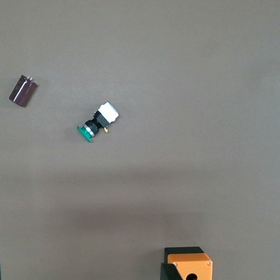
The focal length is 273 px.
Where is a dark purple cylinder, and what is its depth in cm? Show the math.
Pixel: (23, 91)
Endpoints: (15, 103), (31, 78)
Span in the image = sqrt((31 - 15)^2 + (103 - 78)^2) = 30 px
True span: about 5.6 cm
Distance from the camera = focal length * true span / span in the image = 273 * 5.6 / 30 = 51.0 cm
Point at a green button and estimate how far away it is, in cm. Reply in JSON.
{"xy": [98, 122], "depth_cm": 51.0}
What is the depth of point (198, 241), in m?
0.566
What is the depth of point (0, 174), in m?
0.545
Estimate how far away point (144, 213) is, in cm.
55.7
